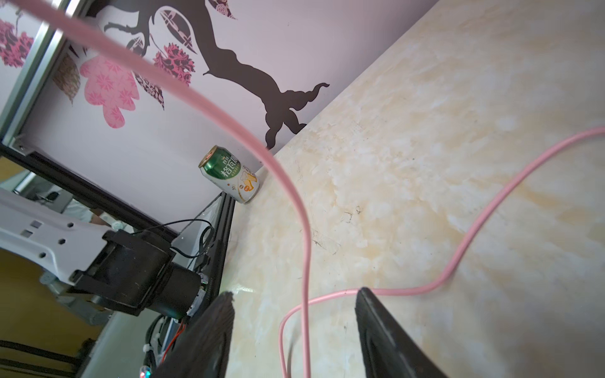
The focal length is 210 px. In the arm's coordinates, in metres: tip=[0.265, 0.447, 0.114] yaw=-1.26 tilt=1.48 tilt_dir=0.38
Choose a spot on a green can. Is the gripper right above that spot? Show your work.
Green can: at (221, 167)
Going straight down, the gripper lands at: (385, 367)
Error right in the image: about -0.168 m
Error up in the image: about 0.292 m
Image right, in the arm's axes = (cos(yaw), sin(yaw)) = (cos(-1.26), sin(-1.26)) = (0.306, -0.952)
Image up, in the arm's axes = (-sin(yaw), cos(yaw)) = (0.952, 0.306)
Move = error right * image right + error up * image up = -0.168 * (0.306, -0.952) + 0.292 * (0.952, 0.306) = (0.227, 0.249) m
Goal = tip + move = (0.265, 0.447) + (0.227, 0.249) = (0.492, 0.696) m
Length of the move = sqrt(0.227^2 + 0.249^2) = 0.337 m
Lined up (within 0.02 m)? 0.337 >= 0.02, so no
